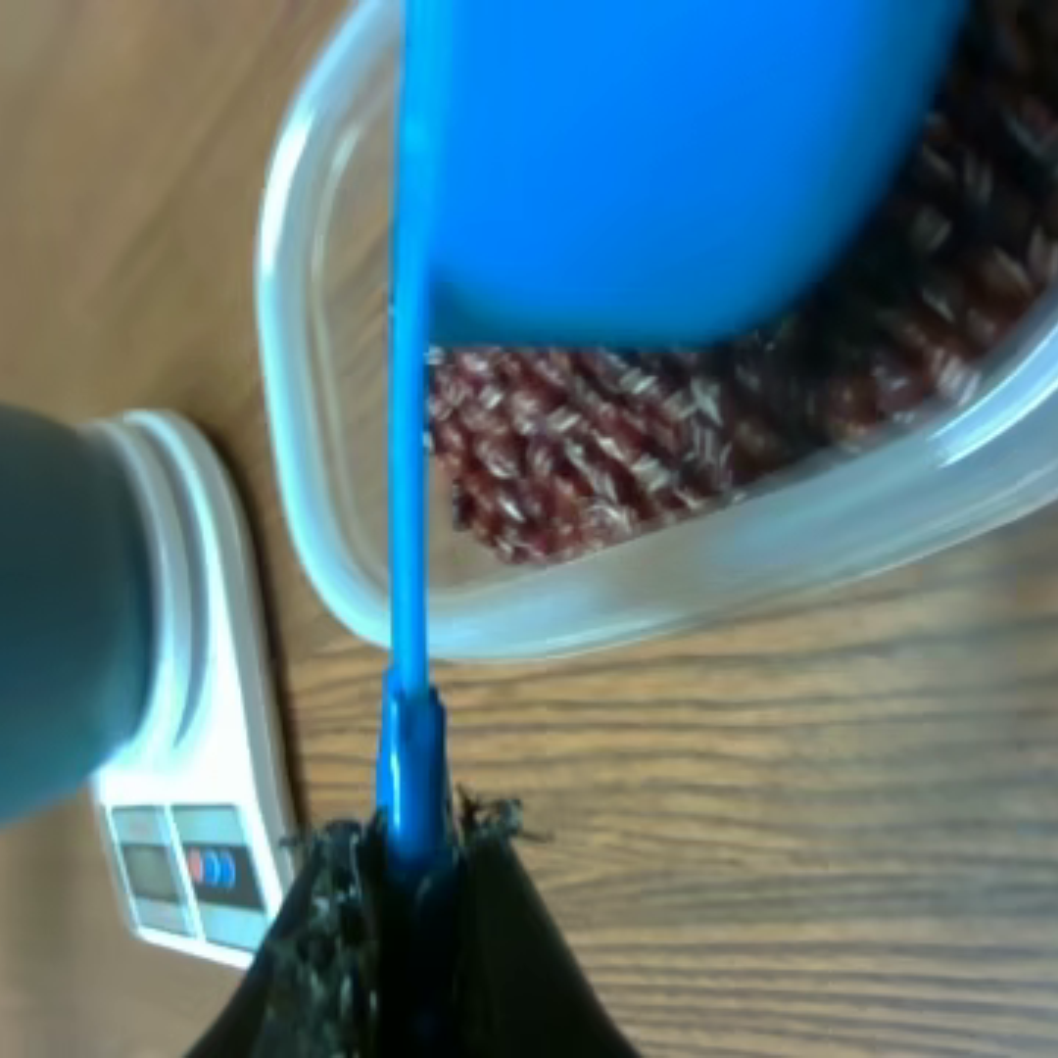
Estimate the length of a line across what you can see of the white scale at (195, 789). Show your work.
True size ≈ 21.3 cm
Edge pixels: (132, 412), (217, 958)
Size in the image = √((217 - 132)² + (958 - 412)²) = 553 px
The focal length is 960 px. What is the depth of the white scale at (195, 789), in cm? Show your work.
Depth = focal length · true size / size in the image = 960 · 21.3 / 553 = 37.0 cm
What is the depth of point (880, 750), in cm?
17.7
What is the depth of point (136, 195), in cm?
43.7
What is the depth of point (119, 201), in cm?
45.4
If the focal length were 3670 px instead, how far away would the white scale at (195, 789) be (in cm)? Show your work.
Depth = focal length · true size / size in the image = 3670 · 21.3 / 553 = 141.4 cm
